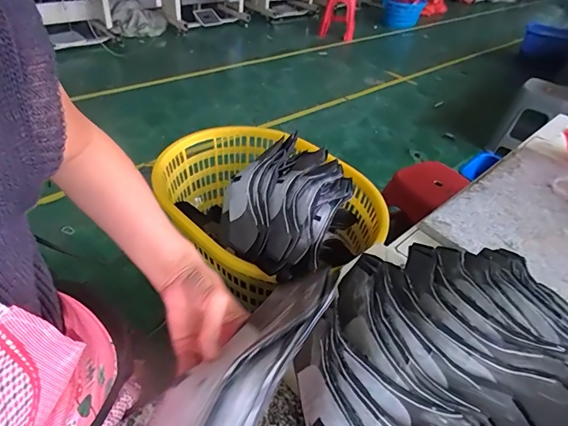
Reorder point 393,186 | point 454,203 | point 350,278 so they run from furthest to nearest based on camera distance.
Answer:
point 393,186
point 454,203
point 350,278

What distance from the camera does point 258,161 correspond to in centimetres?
84.0

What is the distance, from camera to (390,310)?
499 mm

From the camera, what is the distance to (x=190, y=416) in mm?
299

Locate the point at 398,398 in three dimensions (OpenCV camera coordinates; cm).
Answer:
(12.5, 20.2, 43.1)

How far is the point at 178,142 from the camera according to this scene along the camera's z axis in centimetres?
111.2

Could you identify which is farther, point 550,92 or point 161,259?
point 550,92

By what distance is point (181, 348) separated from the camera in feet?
1.304

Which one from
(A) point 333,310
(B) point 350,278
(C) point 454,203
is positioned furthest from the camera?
(C) point 454,203

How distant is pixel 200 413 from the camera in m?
0.295

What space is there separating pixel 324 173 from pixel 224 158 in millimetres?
469

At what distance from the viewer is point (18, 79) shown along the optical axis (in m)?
0.212

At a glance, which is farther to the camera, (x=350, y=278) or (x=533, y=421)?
(x=350, y=278)

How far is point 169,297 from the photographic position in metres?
0.411

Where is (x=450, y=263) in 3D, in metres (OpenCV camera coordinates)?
(0.252, 0.076, 0.591)

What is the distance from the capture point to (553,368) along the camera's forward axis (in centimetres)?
40.9

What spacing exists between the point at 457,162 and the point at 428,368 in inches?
96.95

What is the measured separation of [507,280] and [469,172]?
4.116 ft

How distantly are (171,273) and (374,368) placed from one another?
25.1cm

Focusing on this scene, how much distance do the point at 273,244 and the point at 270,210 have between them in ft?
0.215

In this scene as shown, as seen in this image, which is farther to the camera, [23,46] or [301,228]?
[301,228]

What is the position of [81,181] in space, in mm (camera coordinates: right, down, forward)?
(-213, -34, 413)

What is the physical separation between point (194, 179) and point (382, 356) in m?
0.894
